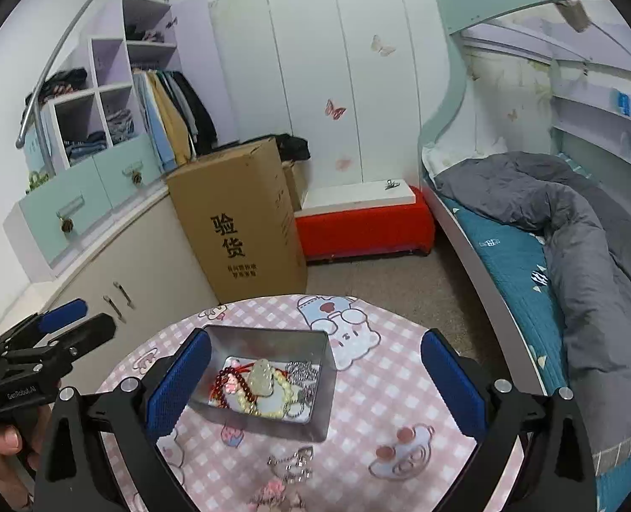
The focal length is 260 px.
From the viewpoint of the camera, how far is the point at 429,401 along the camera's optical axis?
0.699 ft

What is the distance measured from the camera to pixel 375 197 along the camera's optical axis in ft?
4.59

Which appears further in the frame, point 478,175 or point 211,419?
point 478,175

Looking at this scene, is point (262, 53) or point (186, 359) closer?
point (186, 359)

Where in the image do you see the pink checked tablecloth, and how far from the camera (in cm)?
[379,397], 23.1 cm

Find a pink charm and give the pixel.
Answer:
[273,489]

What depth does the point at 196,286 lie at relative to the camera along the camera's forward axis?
3.875ft

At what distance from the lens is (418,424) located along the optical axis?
0.20 meters

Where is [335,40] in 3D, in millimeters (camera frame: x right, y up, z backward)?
(119, 1238, -1115)

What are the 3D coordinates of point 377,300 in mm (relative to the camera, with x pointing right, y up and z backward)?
(317, -229, -1292)

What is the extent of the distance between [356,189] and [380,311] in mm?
1314

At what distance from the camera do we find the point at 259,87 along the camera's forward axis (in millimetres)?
1310

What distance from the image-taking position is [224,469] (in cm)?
18.3

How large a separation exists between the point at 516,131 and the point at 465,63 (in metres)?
0.58

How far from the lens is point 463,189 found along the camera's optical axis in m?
1.08

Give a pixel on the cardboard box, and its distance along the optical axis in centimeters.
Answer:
(240, 215), 103.1 centimeters

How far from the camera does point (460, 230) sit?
992 mm

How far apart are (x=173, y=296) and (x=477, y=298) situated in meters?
1.45

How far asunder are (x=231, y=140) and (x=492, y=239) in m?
1.49
